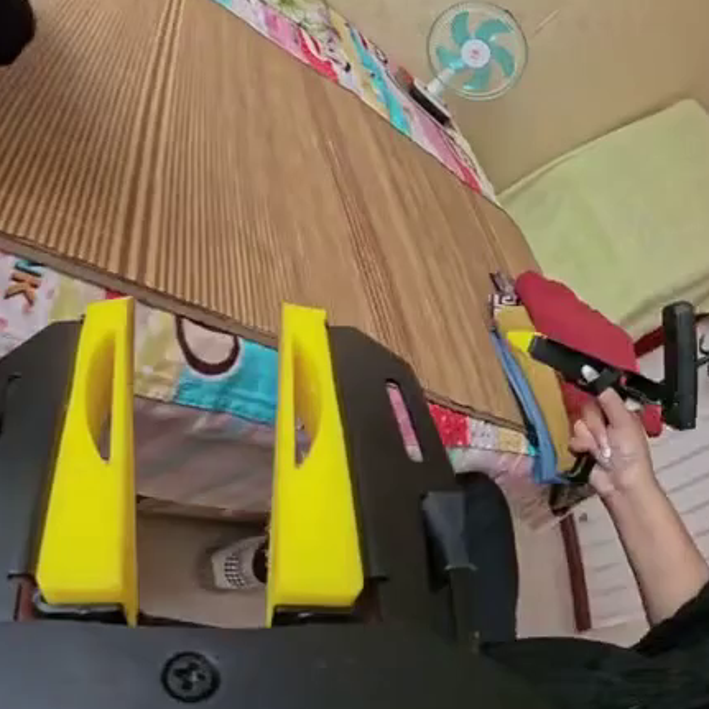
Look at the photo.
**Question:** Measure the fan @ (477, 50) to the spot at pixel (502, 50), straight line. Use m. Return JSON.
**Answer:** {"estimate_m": 0.10}

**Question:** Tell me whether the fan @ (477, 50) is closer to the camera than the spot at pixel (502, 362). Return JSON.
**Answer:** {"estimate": false}

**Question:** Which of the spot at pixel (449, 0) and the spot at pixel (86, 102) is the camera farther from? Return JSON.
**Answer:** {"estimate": "spot at pixel (449, 0)"}

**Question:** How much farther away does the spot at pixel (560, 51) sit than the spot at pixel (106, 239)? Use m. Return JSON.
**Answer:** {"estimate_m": 1.54}

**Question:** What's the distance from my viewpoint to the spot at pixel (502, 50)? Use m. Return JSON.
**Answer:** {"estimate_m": 1.53}

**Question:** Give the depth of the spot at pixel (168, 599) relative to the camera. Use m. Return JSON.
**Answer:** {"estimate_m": 0.84}

